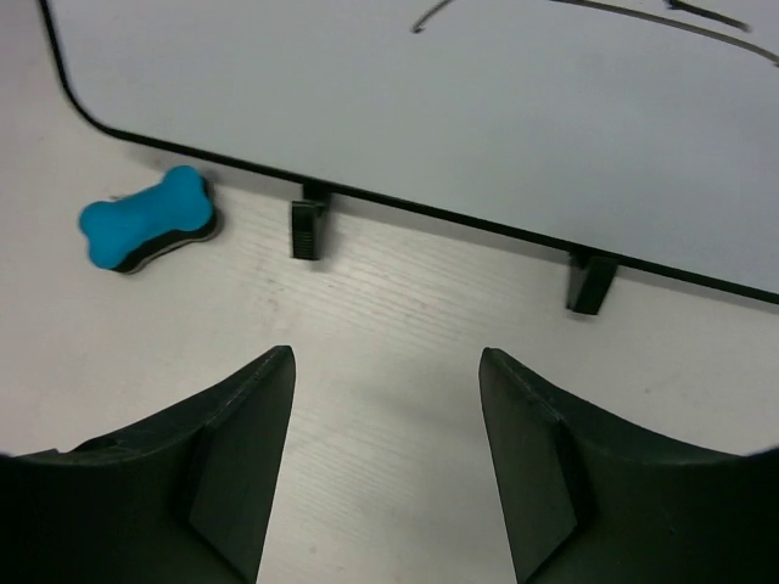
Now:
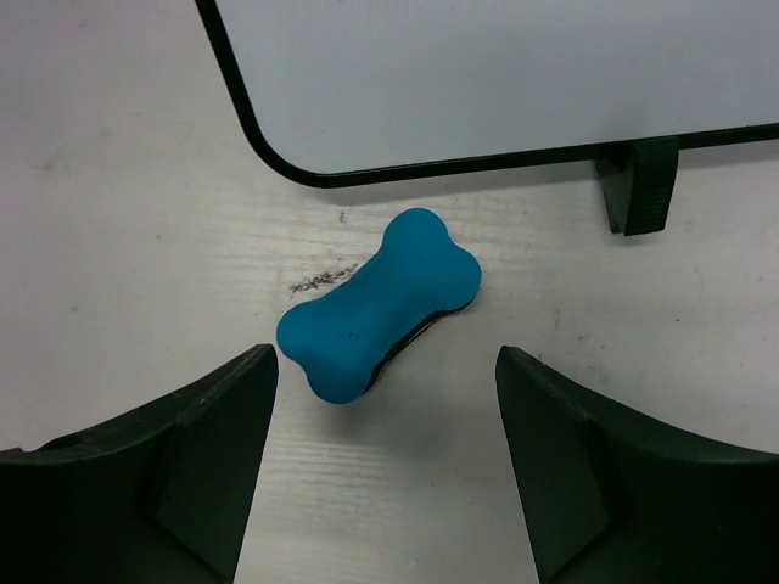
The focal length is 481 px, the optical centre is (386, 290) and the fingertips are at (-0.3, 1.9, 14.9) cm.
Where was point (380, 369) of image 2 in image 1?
[141, 259]
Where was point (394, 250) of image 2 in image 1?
[166, 186]
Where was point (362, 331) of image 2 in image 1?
[130, 228]
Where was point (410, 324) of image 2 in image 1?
[158, 231]
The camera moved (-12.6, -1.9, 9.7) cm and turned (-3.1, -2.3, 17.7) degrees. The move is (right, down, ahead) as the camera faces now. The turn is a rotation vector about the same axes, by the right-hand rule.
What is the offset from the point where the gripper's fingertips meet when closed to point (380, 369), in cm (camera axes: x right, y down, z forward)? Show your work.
Match in image 1: (141, 259)
Lens distortion: small
Corrected for the turn = (141, 259) rotated by (3.1, 2.3, -17.7) degrees = (163, 306)
Shift in x = 163 - 380 = -217 px
Pixels from centre = 163 - 386 = -223 px
Depth = (focal length × move right - pixels from centre × move ahead) / shift = (481 × (-12.6) - (-223) × 9.7) / (-217) = (-6060.6 - (-2163.1)) / (-217) = -3897.5 / (-217) = 18.0 cm
Right of the camera = (x - centre x) × depth / focal length = (380 - 386) × 18.0 / 481 = -0.2 cm
Down from the camera = (y - centre y) × depth / focal length = (369 - 290) × 18.0 / 481 = 3.0 cm
Offset = (right, down, depth) - fingertips = (-0.2, 3.0, 18.0) - (-0.3, 1.9, 14.9) = (0.1, 1.1, 3.1) cm
Would the fingertips close on that exact spot? no
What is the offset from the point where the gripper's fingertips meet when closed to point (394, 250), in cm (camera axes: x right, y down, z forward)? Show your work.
Match in image 1: (166, 186)
Lens distortion: small
Corrected for the turn = (166, 186) rotated by (3.1, 2.3, -17.7) degrees = (162, 230)
Shift in x = 162 - 394 = -232 px
Pixels from centre = 162 - 386 = -224 px
Depth = (focal length × move right - pixels from centre × move ahead) / shift = (481 × (-12.6) - (-224) × 9.7) / (-232) = (-6060.6 - (-2172.8)) / (-232) = -3887.8 / (-232) = 16.8 cm
Right of the camera = (x - centre x) × depth / focal length = (394 - 386) × 16.8 / 481 = 0.3 cm
Down from the camera = (y - centre y) × depth / focal length = (250 - 290) × 16.8 / 481 = -1.4 cm
Offset = (right, down, depth) - fingertips = (0.3, -1.4, 16.8) - (-0.3, 1.9, 14.9) = (0.6, -3.3, 1.9) cm
Would the fingertips close on that exact spot? no
